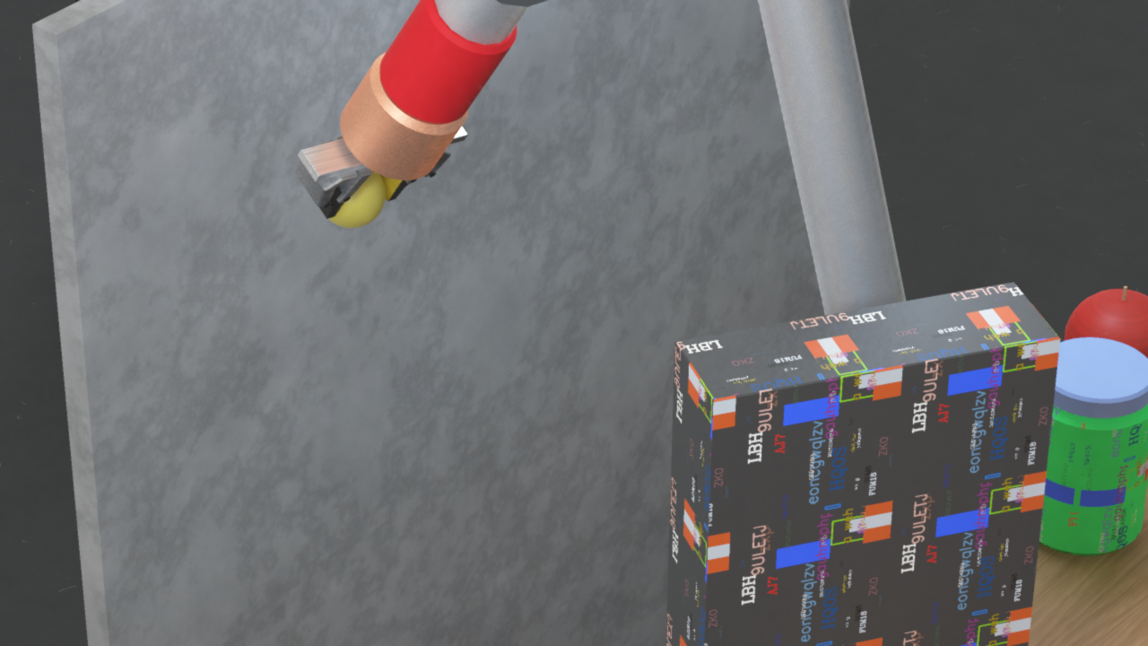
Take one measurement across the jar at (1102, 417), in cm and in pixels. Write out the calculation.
Actual size ~ 13.7 cm
Edge pixels: (1088, 554), (1111, 340)
Size in pixels = sqrt((1111 - 1088)**2 + (554 - 340)**2) = 215 px
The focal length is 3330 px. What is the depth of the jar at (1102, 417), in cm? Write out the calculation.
Depth = focal length * actual size / size in pixels = 3330 * 13.7 / 215 = 212.2 cm
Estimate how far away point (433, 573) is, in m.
2.408
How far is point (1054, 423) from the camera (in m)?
2.075
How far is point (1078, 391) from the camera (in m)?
2.064
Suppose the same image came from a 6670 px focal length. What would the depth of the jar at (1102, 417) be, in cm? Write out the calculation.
Depth = focal length * actual size / size in pixels = 6670 * 13.7 / 215 = 425.0 cm
